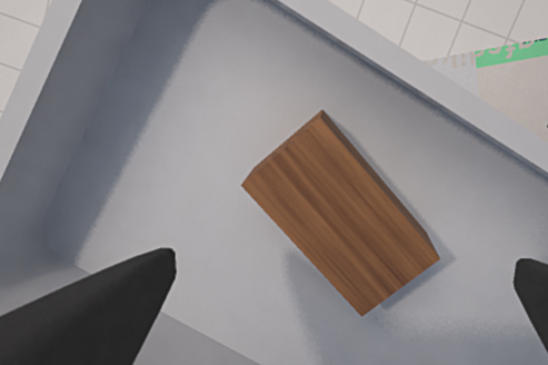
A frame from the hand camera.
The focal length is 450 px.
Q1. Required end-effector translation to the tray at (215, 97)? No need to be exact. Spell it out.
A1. Left: five centimetres; up: four centimetres; forward: seven centimetres

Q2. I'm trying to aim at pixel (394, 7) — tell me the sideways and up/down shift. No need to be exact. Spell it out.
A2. Right: two centimetres; up: eight centimetres

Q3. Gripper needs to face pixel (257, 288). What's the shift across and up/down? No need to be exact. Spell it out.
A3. Left: four centimetres; down: five centimetres

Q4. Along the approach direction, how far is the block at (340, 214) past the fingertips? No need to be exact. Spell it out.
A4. Four centimetres

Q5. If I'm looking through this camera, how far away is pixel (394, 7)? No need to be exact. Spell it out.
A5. Eighteen centimetres

